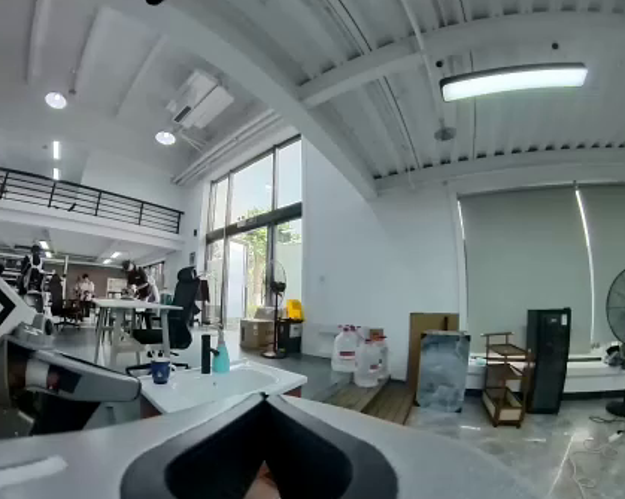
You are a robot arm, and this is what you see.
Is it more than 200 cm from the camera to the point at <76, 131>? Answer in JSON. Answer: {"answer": true}
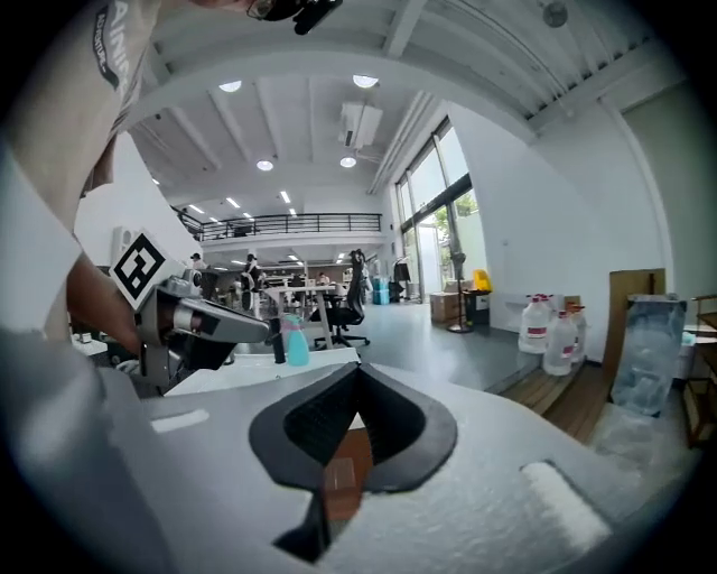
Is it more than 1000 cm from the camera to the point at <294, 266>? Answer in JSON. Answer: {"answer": false}
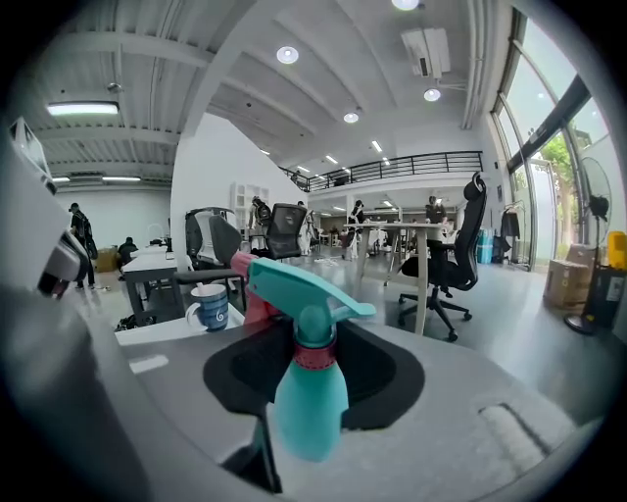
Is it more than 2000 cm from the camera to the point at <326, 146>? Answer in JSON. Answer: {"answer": false}
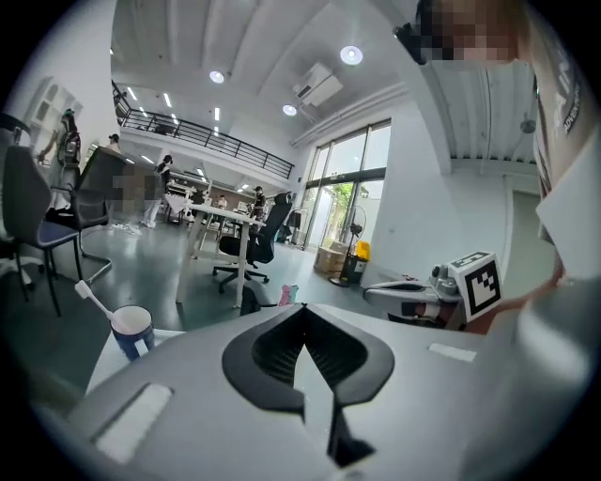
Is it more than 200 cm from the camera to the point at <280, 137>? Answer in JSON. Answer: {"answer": true}
